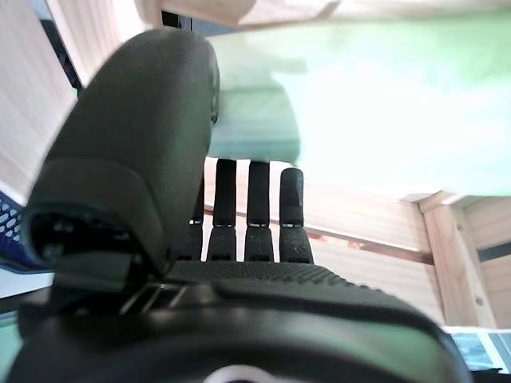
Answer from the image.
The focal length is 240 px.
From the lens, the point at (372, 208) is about 27.9cm away.
